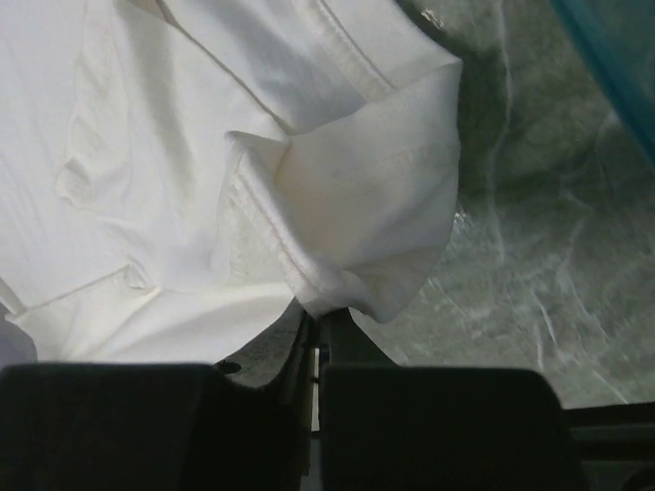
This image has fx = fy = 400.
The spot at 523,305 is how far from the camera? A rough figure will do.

Approximately 0.16 m.

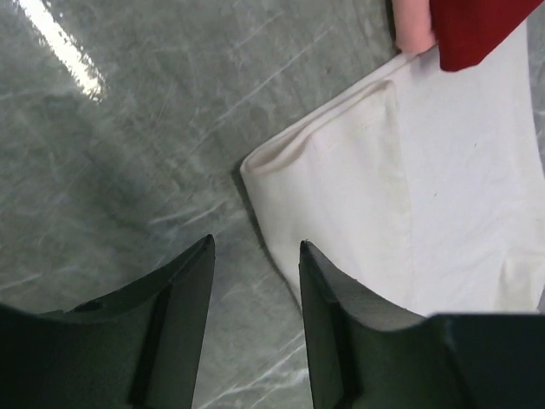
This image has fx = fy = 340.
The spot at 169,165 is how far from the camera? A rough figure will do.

Approximately 0.16 m.

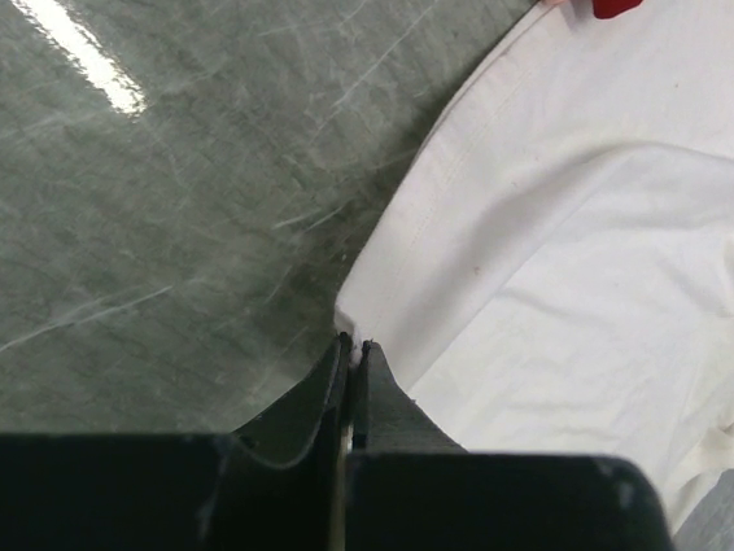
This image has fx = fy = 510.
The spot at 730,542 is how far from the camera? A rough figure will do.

Approximately 0.75 m.

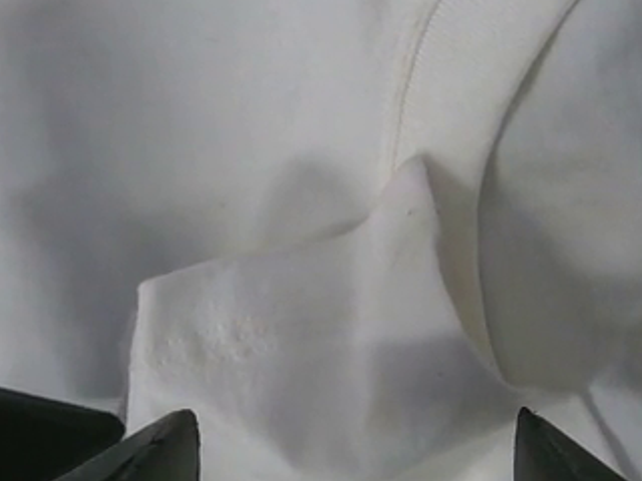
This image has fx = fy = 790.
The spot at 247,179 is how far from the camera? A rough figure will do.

Approximately 0.20 m.

